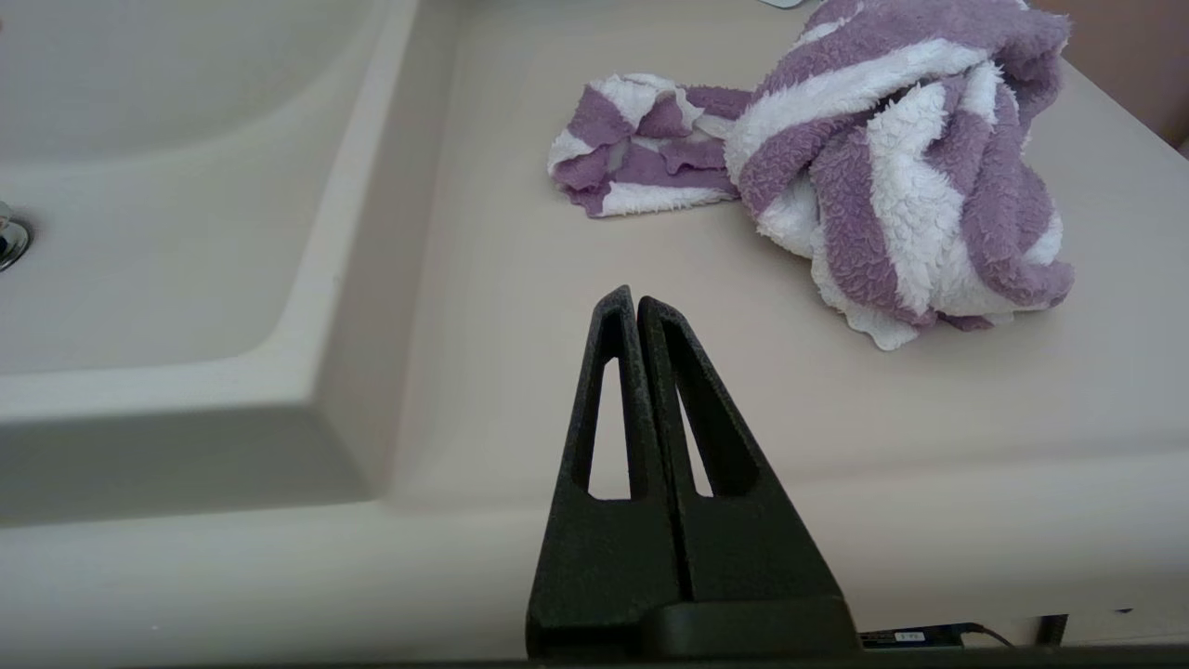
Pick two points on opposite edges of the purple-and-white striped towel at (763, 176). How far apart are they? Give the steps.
Real span ≈ 18.8 cm
Edge pixels: (556, 180), (1033, 171)
Span in pixels = √((1033 − 556)² + (180 − 171)²) = 477 px
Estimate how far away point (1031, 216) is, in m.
0.19
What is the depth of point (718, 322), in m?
0.24
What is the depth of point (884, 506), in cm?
18.6
